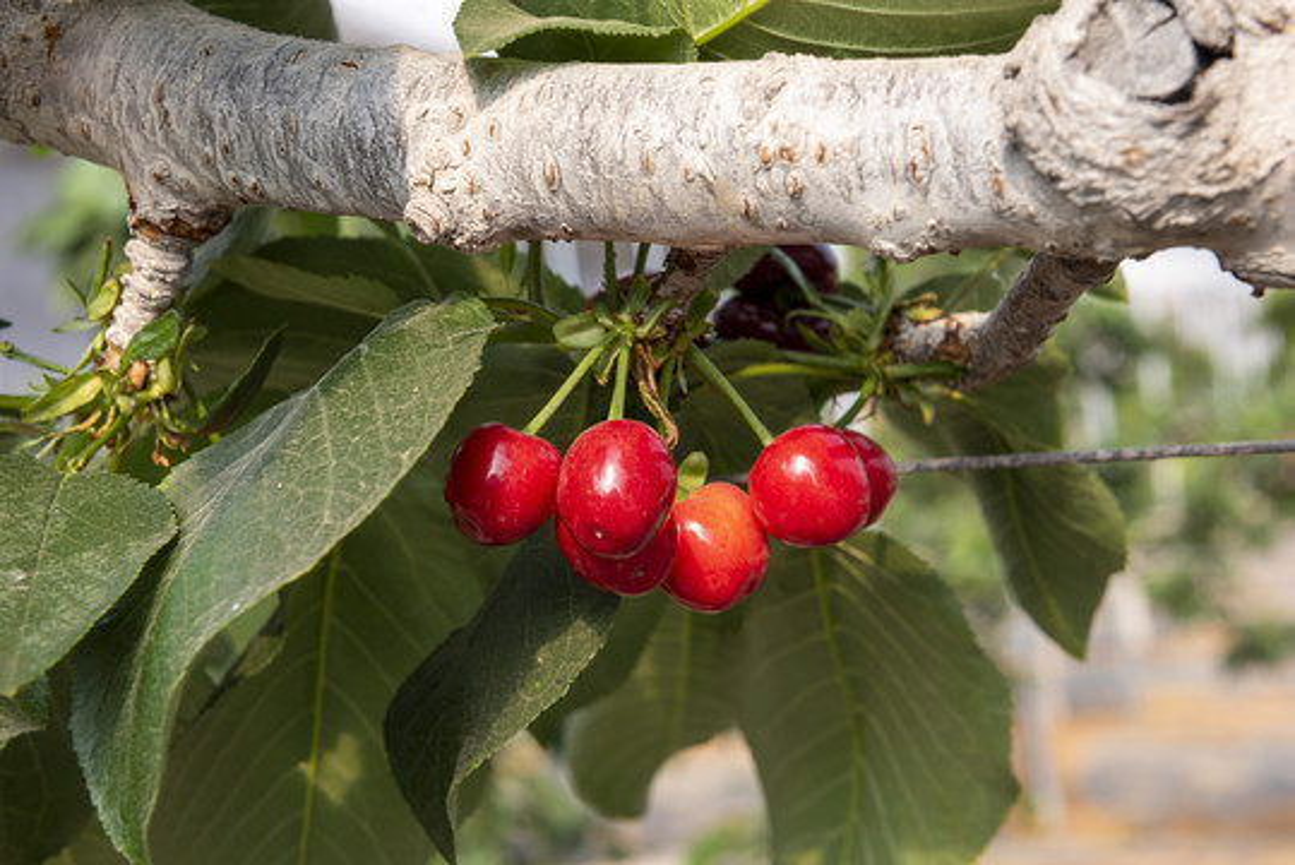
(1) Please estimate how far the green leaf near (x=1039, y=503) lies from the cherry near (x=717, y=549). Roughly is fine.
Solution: 6 inches
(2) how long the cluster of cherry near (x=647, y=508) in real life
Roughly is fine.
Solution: 3 inches
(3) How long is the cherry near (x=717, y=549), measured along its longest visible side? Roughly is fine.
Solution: 1 inch
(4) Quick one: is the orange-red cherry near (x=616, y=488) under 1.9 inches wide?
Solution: yes
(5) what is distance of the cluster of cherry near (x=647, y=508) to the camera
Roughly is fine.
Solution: 13 inches
